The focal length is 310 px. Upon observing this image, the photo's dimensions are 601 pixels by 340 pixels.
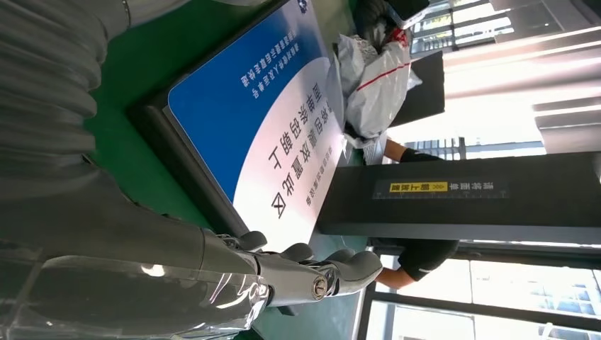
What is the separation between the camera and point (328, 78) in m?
0.63

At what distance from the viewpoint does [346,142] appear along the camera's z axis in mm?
737

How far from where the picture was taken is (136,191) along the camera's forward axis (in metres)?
0.29
